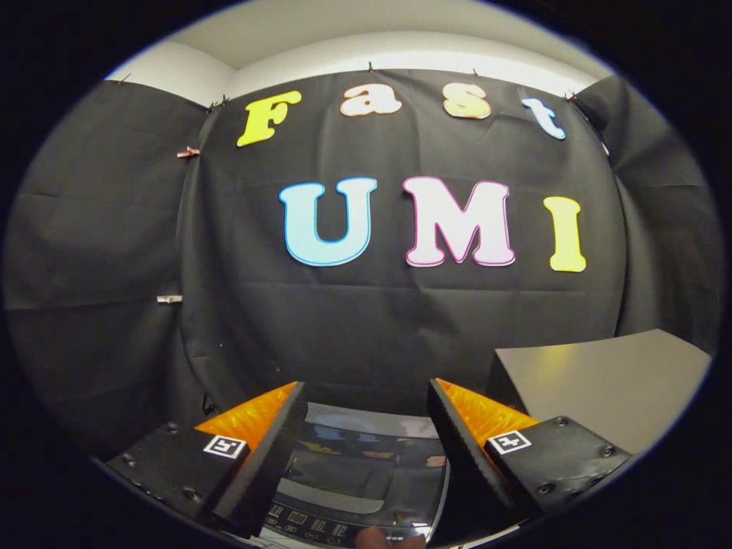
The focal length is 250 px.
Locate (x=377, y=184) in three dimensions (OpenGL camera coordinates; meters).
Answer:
(0.038, 0.339, -0.775)

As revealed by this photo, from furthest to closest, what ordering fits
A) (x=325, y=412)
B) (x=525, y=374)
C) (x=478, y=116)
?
(x=478, y=116), (x=325, y=412), (x=525, y=374)

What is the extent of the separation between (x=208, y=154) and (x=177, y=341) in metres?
0.956

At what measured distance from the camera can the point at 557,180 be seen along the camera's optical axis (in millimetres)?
660

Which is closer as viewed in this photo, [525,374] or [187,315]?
[525,374]

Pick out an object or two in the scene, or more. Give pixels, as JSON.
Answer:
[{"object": "washer", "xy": [361, 481]}, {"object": "black cloth wall", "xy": [102, 252]}, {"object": "control panel", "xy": [312, 526]}, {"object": "grey table", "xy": [605, 374]}]

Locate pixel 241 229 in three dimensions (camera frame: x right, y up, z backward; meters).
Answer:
(-0.464, 0.195, -0.839)

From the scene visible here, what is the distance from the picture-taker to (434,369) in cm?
73.9

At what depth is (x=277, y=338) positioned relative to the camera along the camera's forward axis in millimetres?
818

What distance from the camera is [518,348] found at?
0.996 ft

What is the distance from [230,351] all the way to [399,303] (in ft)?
2.319

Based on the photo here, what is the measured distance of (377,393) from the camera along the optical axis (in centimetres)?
76.4

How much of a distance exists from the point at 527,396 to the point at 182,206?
4.086ft

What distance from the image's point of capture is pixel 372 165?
0.777 metres

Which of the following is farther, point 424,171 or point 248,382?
point 248,382

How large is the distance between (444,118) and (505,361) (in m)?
0.931

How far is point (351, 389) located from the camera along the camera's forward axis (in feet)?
2.554

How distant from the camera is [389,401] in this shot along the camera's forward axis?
757 millimetres
